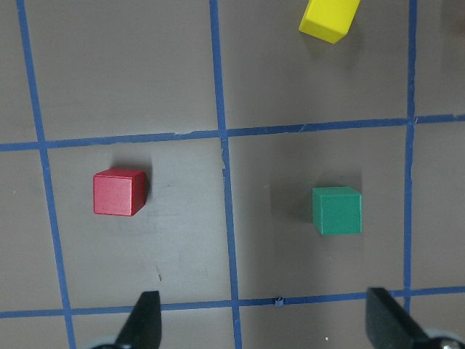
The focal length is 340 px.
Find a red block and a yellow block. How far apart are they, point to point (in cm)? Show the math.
Red block: at (120, 189), depth ≈ 40.2 cm
Yellow block: at (327, 21), depth ≈ 37.0 cm
Offset across the image ≈ 30.2 cm
Depth offset = 40.2 − 37.0 = 3.2 cm
Distance = √(offset across the image² + depth offset²) = √(30.2² + 3.2²) = 30.4 cm
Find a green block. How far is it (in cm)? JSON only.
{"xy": [336, 203], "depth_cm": 40.3}
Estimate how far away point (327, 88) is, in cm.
43.0
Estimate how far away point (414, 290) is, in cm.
47.2
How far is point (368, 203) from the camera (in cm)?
45.3
